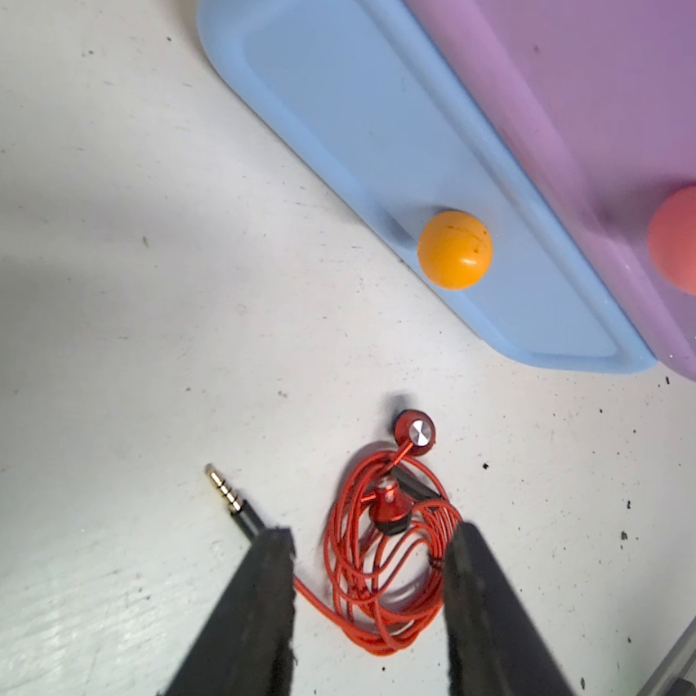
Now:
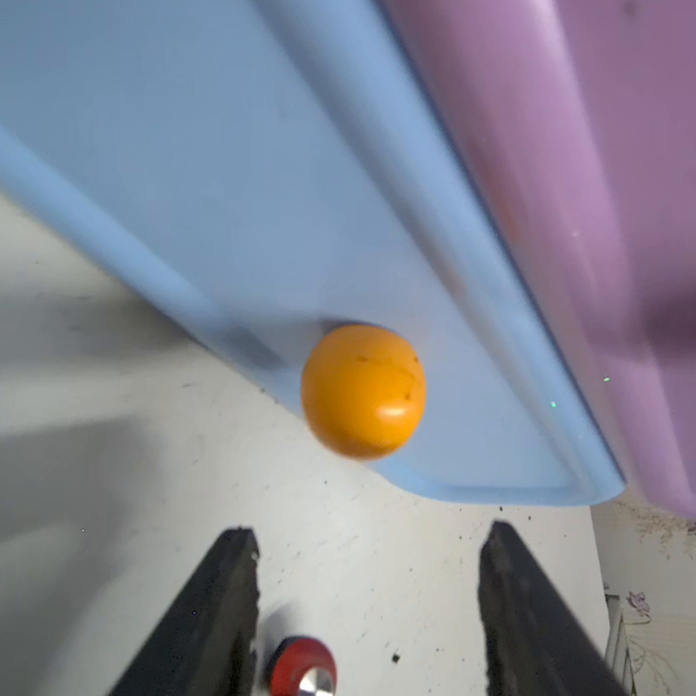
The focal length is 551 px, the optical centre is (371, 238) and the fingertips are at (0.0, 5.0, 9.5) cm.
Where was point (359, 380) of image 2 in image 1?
[449, 240]
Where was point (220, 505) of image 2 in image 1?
[369, 323]
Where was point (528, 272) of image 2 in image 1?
[533, 179]
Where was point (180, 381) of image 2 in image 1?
[351, 243]
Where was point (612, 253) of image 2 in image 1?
[566, 167]
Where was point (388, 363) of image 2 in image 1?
[465, 231]
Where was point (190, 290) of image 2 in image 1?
[362, 191]
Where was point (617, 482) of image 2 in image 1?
[646, 351]
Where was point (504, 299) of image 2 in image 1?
[524, 196]
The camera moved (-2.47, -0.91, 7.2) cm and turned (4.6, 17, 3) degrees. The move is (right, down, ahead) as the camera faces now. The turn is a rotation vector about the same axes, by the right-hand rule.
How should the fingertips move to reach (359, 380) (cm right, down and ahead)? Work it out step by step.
In image 1: (449, 240)
Lens distortion: small, but non-square pixels can throw off triangulation
Estimated depth ~ 9.6 cm
Right of the camera ~ -0.2 cm
Down from the camera ~ 2.3 cm
From the fingertips = (right, down, depth) - fingertips = (-0.2, 2.3, 9.6) - (0.0, 5.0, 9.5) = (-0.2, -2.7, 0.1) cm
Would closing now pinch that exact spot? no
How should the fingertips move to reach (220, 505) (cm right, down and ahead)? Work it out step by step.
In image 1: (369, 323)
Lens distortion: small
Corrected for the turn = (369, 323) rotated by (-4.6, -17, -3) degrees = (205, 379)
Disparity in y = 379 - 505 = -126 px
Pixels from centre = 379 - 238 = 141 px
Depth = (focal length * move down - pixels from centre * move ahead) / disparity = (551 * (-0.91) - 141 * 7.2) / (-126) = (-501.41 - 1015.2) / (-126) = -1516.61 / (-126) = 12.0 cm
Right of the camera ~ -3.3 cm
Down from the camera ~ 5.5 cm
From the fingertips = (right, down, depth) - fingertips = (-3.3, 5.5, 12.0) - (0.0, 5.0, 9.5) = (-3.3, 0.5, 2.5) cm
Would closing now pinch that exact spot? no
